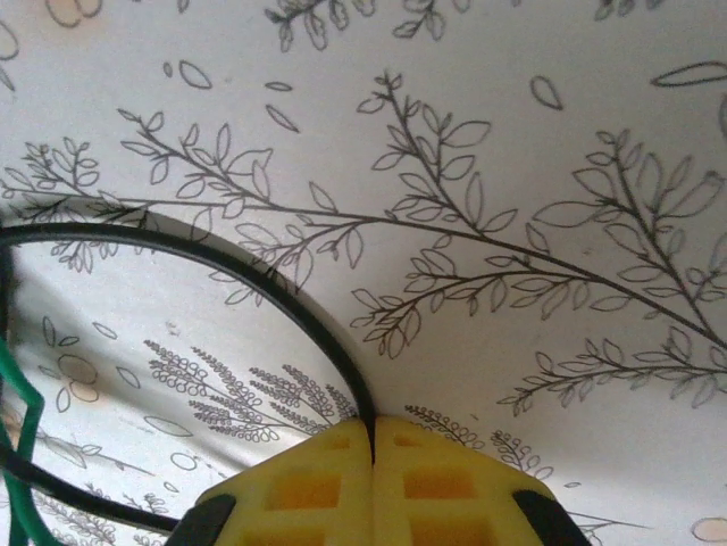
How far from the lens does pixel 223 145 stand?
69 millimetres

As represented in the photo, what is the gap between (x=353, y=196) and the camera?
0.228 ft

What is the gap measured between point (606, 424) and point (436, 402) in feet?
0.105

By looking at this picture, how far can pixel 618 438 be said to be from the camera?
0.277ft

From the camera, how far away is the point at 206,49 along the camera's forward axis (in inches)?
2.47

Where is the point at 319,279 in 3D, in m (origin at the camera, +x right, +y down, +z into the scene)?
(-0.008, 0.001, 0.077)

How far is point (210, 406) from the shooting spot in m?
0.095

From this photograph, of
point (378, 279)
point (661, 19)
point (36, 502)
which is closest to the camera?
point (661, 19)

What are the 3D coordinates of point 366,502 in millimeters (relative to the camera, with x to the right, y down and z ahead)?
(0, 32, 61)

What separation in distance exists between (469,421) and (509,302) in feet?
0.092

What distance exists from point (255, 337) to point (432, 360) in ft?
0.111

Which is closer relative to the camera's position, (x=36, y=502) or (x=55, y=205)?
(x=55, y=205)

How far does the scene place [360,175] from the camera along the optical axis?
0.068 metres

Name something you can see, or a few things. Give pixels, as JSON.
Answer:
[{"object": "green cable", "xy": [35, 400]}, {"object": "black cable", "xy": [228, 266]}]

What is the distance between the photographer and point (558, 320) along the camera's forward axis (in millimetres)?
75

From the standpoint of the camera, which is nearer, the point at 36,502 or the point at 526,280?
the point at 526,280

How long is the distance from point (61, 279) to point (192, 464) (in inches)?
2.04

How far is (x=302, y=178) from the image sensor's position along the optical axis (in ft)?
0.228
